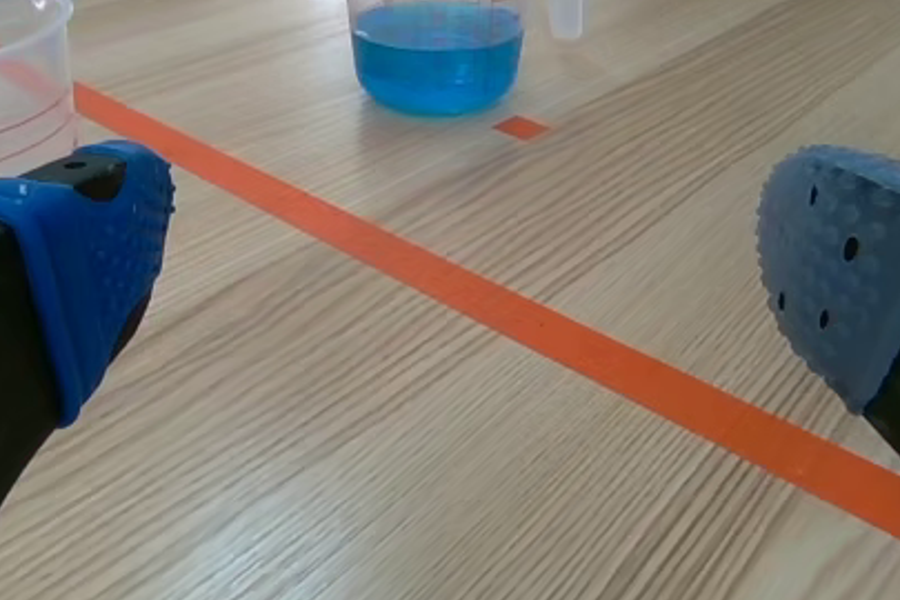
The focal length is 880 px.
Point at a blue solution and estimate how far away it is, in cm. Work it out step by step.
Location: (432, 58)
Endpoints: (356, 58), (518, 58)
Size in pixels = 518 − 356 = 162 px
Physical size ≈ 7.3 cm
Depth = focal length × physical size ÷ size in pixels = 880 × 7.3 ÷ 162 = 39.7 cm
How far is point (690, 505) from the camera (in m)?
0.198
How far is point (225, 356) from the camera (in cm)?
24.6
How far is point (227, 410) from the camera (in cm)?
22.7
